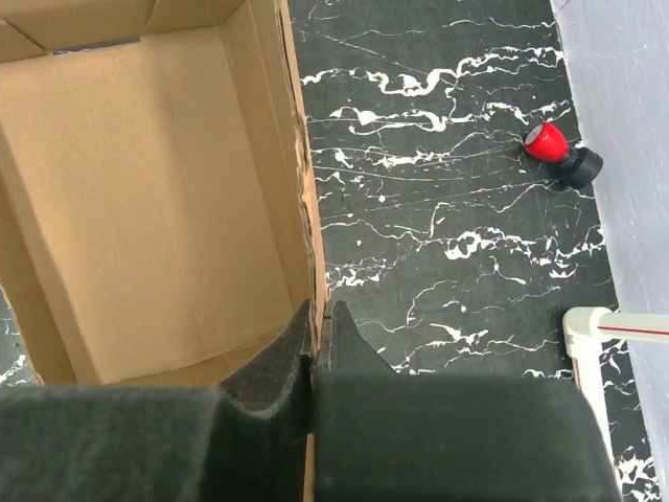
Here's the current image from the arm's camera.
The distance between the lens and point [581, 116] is 504 millimetres.
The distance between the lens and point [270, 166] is 354 millimetres.
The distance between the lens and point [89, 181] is 335 millimetres.
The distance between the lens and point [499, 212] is 469 millimetres.
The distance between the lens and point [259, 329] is 377 millimetres.
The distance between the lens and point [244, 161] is 363 millimetres.
